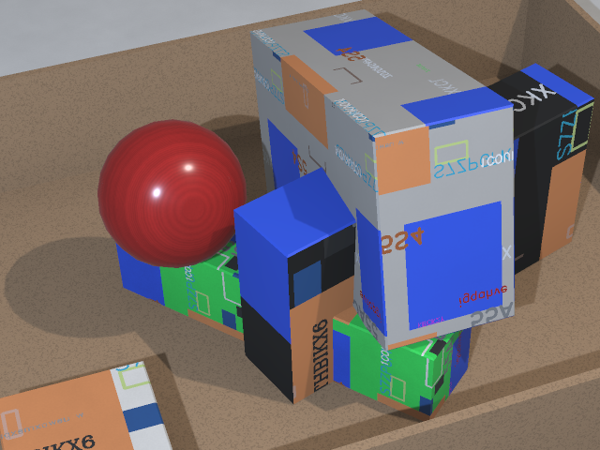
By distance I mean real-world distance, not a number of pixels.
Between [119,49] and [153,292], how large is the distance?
24.7 cm

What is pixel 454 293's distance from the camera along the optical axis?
0.518 meters

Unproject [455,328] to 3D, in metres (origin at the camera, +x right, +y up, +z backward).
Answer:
(0.067, -0.045, -0.526)

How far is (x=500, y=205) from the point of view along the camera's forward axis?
19.98 inches

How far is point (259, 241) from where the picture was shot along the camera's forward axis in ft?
1.695

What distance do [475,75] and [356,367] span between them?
0.267 m

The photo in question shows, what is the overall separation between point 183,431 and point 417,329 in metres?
0.119

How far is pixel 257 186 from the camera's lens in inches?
26.91

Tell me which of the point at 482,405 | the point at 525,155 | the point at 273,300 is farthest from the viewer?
the point at 525,155

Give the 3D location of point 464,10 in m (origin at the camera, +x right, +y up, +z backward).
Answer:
(0.097, 0.127, -0.719)

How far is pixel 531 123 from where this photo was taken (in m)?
0.566

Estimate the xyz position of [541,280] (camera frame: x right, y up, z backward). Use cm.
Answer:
(12.3, -2.8, -61.9)

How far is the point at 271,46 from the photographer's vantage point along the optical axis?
0.582 meters

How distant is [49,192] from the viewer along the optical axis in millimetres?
684

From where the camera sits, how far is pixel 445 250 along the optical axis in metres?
0.507

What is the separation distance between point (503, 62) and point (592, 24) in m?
0.093

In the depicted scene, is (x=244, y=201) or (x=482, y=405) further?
(x=244, y=201)

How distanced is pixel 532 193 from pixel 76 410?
24.0 centimetres

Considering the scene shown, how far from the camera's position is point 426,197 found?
49.3 cm

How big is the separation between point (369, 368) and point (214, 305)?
86mm

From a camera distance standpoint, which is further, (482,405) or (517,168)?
(517,168)

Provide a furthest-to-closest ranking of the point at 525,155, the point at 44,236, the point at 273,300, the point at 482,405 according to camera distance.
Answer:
the point at 44,236, the point at 525,155, the point at 273,300, the point at 482,405

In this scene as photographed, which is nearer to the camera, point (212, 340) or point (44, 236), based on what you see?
point (212, 340)
